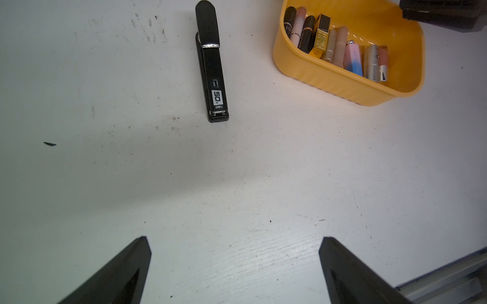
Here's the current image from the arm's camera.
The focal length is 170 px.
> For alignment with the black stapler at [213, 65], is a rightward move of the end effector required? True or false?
false
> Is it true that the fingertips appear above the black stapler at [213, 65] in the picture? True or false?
false
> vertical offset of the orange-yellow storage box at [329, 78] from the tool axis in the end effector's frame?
up 0.060 meters
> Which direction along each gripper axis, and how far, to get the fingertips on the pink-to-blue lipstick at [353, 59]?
right 0.202 meters, then up 0.086 meters, then forward 0.278 meters
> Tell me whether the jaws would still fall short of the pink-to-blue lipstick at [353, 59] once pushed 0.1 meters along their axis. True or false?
true
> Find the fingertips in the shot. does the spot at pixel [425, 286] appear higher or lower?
lower
